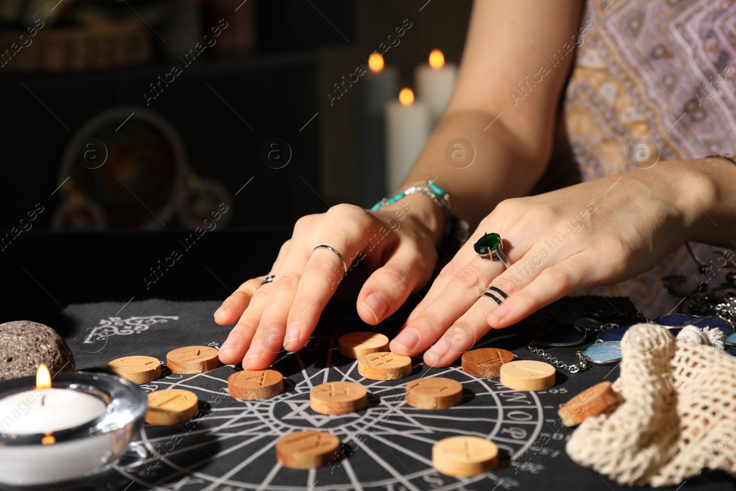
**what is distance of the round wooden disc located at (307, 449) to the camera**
16.2 inches

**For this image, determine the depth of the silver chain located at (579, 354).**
19.9 inches

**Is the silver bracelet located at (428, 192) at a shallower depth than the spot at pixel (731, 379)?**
No

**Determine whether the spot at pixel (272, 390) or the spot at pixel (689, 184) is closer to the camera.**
The spot at pixel (272, 390)

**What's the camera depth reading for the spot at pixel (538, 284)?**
20.5 inches

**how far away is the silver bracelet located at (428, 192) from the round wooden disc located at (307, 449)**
11.7 inches

